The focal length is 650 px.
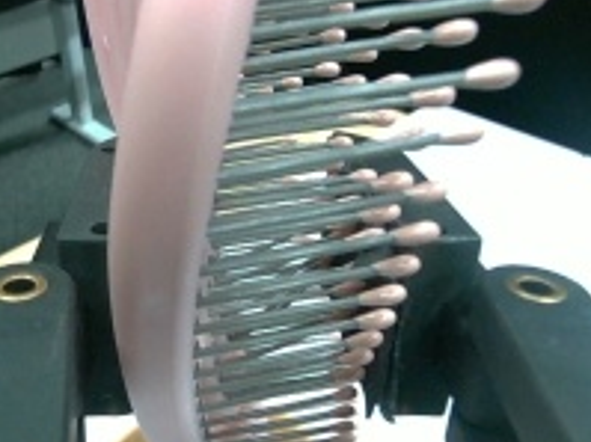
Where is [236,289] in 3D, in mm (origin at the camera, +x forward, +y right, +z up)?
(84, -8, -9)

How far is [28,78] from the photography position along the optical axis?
2.103 metres

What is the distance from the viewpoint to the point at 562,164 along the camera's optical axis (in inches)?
19.60

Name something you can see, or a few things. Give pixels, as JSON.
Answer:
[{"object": "brush", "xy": [164, 155]}]

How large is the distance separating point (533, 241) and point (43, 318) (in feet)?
1.291

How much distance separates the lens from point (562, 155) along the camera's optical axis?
1.661ft

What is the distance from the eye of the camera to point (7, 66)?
1597 mm

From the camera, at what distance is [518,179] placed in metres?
0.479

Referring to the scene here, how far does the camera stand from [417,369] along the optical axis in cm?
9.5

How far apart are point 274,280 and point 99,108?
6.404 feet

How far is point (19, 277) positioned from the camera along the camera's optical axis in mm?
74

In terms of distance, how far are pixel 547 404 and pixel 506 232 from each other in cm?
38.0

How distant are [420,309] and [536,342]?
0.068ft

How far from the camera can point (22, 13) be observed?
156.4cm

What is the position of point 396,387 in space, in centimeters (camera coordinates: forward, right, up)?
(9.6, 1.4, -2.4)
